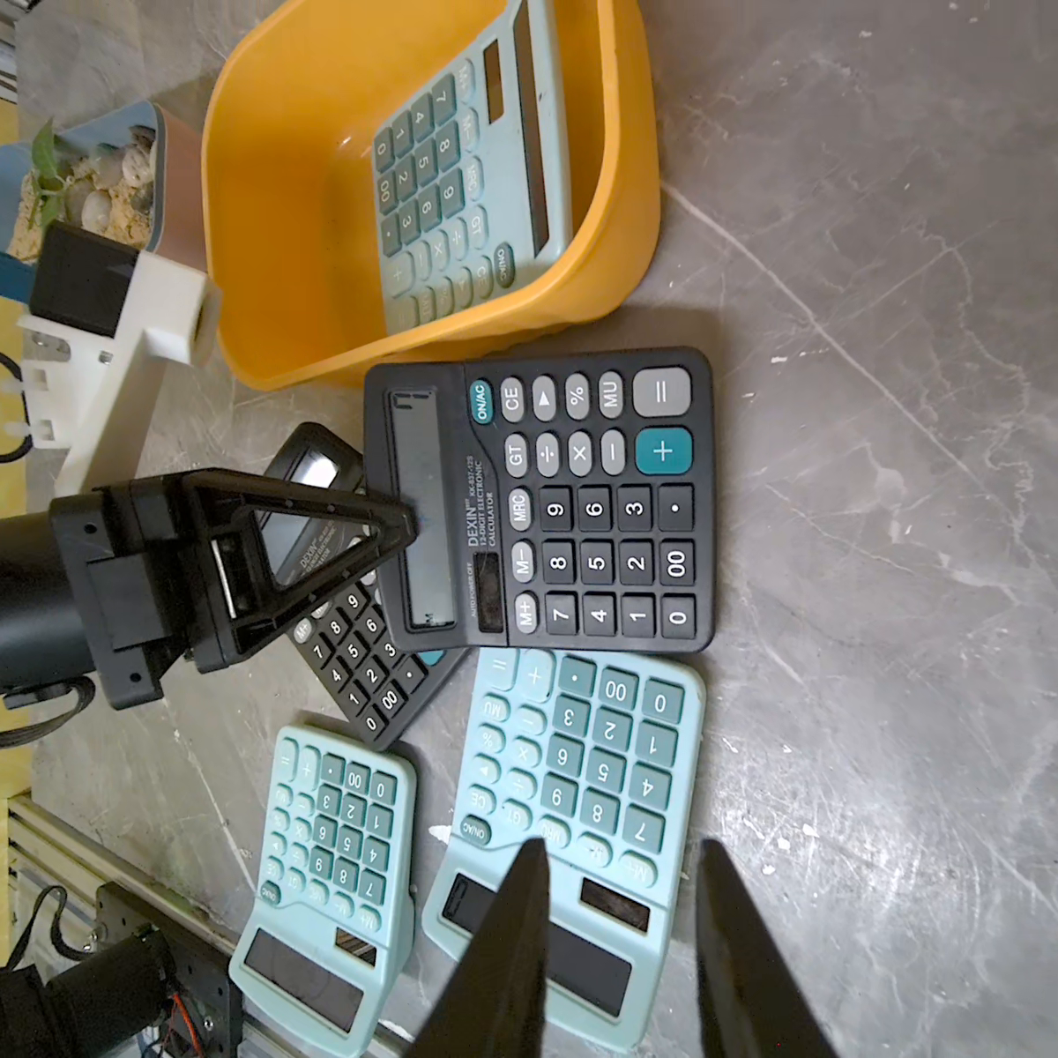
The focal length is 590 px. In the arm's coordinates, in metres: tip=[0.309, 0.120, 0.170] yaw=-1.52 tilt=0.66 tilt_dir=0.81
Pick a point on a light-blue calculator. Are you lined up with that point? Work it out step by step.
Light-blue calculator: at (584, 725)
Where the gripper would land, going straight down: (807, 664)
Error right in the picture ~ -0.096 m
Error up in the picture ~ -0.032 m
Picture right, in the arm's axes = (cos(yaw), sin(yaw)) = (cos(-1.52), sin(-1.52)) = (0.051, -0.999)
Picture up, in the arm's axes = (-sin(yaw), cos(yaw)) = (0.999, 0.051)
Move = error right * picture right + error up * picture up = -0.096 * (0.051, -0.999) + (-0.032) * (0.999, 0.051) = (-0.037, 0.094) m
Goal = tip + move = (0.309, 0.120) + (-0.037, 0.094) = (0.272, 0.214) m
Distance to move = sqrt((-0.037)**2 + 0.094**2) = 0.101 m
Lined up (within 0.02 m)? 0.101 >= 0.02, so no
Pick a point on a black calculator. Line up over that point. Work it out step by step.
Black calculator: at (548, 460)
Where the gripper would land, going straight down: (807, 664)
Error right in the picture ~ -0.108 m
Error up in the picture ~ 0.081 m
Picture right, in the arm's axes = (cos(yaw), sin(yaw)) = (cos(-1.52), sin(-1.52)) = (0.051, -0.999)
Picture up, in the arm's axes = (-sin(yaw), cos(yaw)) = (0.999, 0.051)
Move = error right * picture right + error up * picture up = -0.108 * (0.051, -0.999) + 0.081 * (0.999, 0.051) = (0.075, 0.112) m
Goal = tip + move = (0.309, 0.120) + (0.075, 0.112) = (0.384, 0.232) m
Distance to move = sqrt(0.075**2 + 0.112**2) = 0.135 m
Already lined up (within 0.02 m)? 0.135 >= 0.02, so no
